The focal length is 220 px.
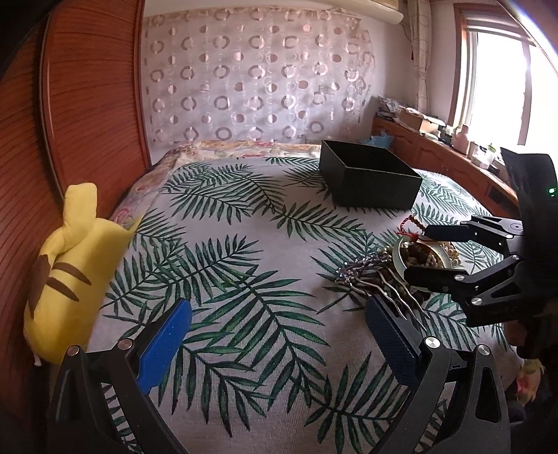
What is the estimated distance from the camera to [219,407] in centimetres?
9.9

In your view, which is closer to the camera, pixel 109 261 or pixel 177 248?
pixel 177 248

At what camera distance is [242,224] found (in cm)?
23.9

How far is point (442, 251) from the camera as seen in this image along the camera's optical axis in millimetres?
183

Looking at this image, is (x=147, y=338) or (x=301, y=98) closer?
(x=147, y=338)

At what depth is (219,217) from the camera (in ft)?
0.817

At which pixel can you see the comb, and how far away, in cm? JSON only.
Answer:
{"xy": [379, 276], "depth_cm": 17.7}

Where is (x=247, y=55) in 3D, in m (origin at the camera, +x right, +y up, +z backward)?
(-0.288, 1.658, -1.411)

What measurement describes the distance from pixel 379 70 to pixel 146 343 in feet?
8.506

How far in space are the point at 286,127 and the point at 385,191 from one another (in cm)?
198.3

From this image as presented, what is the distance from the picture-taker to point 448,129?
4.177ft

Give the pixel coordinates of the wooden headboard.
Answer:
(69, 122)

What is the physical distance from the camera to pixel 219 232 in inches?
8.97

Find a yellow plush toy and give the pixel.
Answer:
(69, 265)

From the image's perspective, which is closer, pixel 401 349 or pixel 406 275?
pixel 401 349

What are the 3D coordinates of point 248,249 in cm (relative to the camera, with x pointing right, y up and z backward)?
(-3.0, -1.1, -21.0)

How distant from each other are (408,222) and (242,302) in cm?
24.2

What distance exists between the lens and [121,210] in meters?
0.644

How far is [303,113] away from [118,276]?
215.9 centimetres

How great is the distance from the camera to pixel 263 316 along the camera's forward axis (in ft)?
0.508
